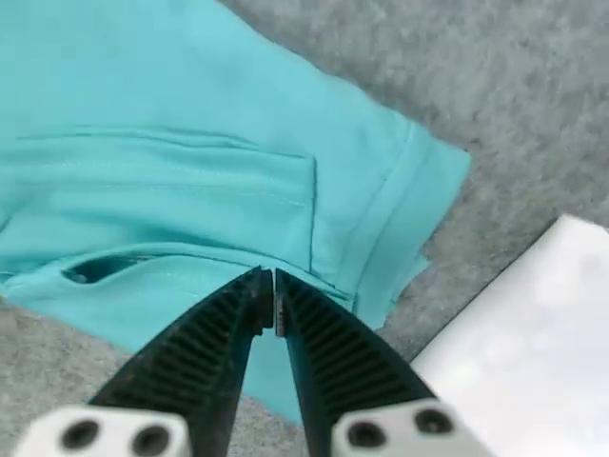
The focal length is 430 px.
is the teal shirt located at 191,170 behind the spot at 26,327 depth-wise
no
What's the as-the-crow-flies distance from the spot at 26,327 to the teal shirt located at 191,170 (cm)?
The distance is about 11.1 cm.
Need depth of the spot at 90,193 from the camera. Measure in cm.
14.9 cm or so.
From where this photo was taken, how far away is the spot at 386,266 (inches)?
Roughly 6.1 in.
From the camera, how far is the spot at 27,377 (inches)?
About 7.8 in.
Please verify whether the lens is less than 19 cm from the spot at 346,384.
yes
